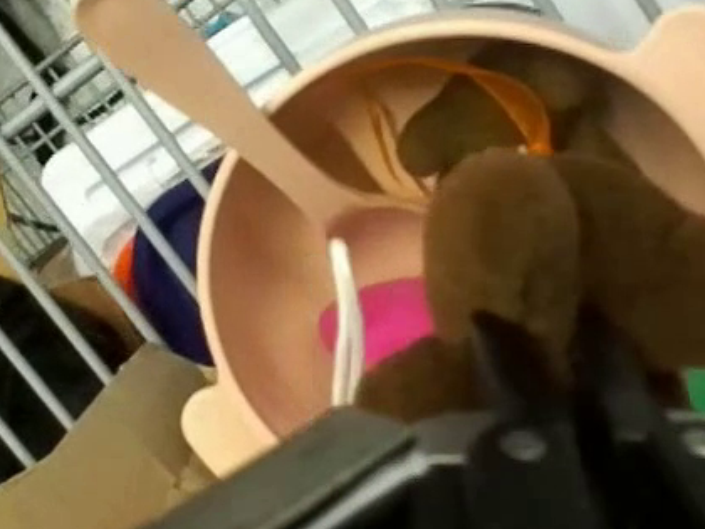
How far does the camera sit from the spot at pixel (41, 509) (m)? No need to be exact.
0.26 metres
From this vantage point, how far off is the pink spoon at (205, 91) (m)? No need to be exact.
0.24 metres
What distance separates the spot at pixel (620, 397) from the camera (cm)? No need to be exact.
14 centimetres
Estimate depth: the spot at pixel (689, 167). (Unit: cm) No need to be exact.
25 centimetres
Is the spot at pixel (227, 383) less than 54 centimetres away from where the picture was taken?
Yes
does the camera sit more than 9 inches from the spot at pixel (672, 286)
No
